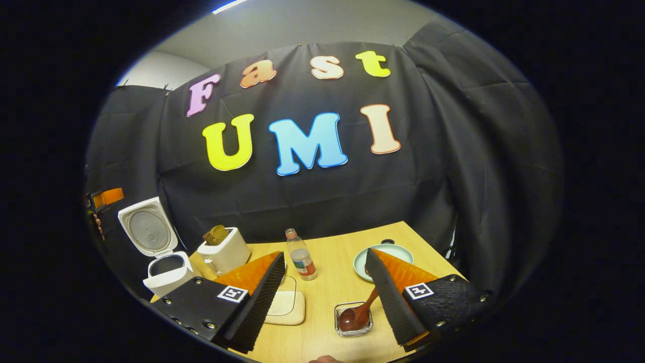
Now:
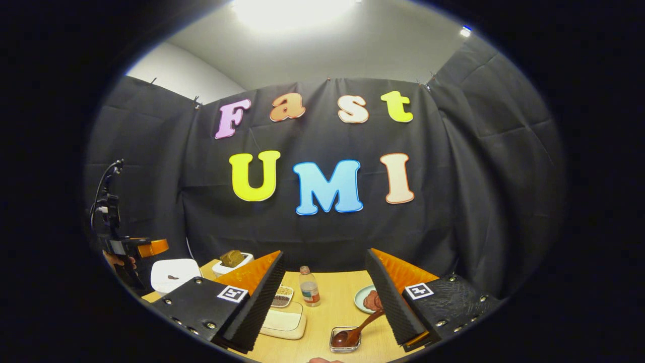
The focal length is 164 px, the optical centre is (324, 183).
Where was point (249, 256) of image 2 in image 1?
[233, 230]
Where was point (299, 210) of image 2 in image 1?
[280, 171]
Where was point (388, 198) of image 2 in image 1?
[373, 149]
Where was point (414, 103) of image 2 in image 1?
[391, 61]
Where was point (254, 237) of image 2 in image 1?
[237, 210]
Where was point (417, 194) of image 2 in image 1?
[403, 144]
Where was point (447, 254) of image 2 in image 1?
[445, 209]
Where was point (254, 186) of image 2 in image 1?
[230, 154]
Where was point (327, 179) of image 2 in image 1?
[306, 134]
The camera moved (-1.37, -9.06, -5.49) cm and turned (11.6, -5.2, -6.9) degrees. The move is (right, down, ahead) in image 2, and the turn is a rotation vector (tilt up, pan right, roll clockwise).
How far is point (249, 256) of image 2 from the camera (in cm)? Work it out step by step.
In image 1: (233, 230)
Lens distortion: too large to triangulate
Depth: about 62.4 cm
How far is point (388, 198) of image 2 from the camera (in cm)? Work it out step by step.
In image 1: (373, 149)
Lens distortion: too large to triangulate
Depth: about 84.9 cm
